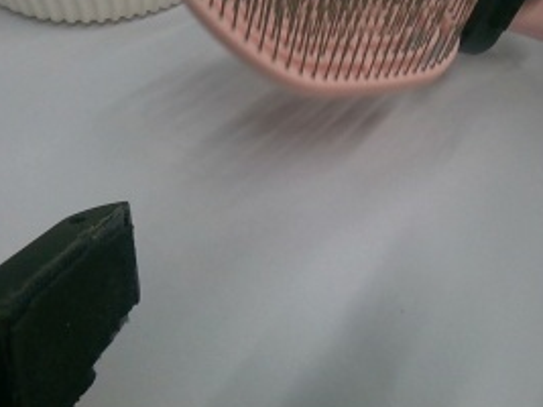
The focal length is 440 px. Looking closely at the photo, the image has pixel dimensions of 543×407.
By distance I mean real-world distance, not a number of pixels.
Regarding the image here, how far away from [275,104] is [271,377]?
12.8 cm

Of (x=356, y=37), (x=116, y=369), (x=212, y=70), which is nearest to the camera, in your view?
(x=116, y=369)

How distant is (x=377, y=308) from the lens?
0.157 m

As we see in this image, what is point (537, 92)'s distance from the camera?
0.814 ft

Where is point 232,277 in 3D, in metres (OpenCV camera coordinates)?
(-0.013, 0.026, 0.160)

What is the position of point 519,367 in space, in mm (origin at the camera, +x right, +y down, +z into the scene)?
(86, 57, 147)

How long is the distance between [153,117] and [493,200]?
0.159m

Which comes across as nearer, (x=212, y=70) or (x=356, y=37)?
(x=356, y=37)

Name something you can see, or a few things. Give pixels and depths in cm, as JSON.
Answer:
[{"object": "hairbrush", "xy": [328, 23], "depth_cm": 15.5}]

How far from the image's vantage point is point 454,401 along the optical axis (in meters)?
0.139

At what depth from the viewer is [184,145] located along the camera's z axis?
19.5 cm

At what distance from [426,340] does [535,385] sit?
0.039 m

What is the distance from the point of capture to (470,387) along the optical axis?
0.466 feet

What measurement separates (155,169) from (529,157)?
0.594 feet

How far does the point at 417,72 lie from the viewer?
0.169 metres

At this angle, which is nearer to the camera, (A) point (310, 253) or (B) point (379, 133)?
(A) point (310, 253)

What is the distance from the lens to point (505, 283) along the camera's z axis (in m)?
0.167

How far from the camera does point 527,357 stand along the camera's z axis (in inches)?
5.90
